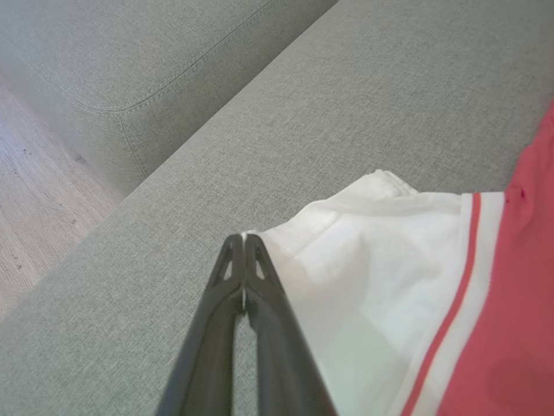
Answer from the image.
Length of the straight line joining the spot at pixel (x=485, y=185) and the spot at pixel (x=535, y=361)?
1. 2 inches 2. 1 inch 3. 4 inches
3

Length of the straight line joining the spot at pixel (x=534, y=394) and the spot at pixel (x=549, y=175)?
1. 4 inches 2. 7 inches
1

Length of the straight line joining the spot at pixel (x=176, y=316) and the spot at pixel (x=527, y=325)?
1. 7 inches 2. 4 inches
1

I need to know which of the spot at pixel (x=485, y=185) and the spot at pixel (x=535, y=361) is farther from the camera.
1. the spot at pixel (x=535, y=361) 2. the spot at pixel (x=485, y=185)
2

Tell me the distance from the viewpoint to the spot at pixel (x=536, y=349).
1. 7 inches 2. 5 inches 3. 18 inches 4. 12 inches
2

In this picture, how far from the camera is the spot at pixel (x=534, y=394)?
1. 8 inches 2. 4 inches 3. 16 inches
2

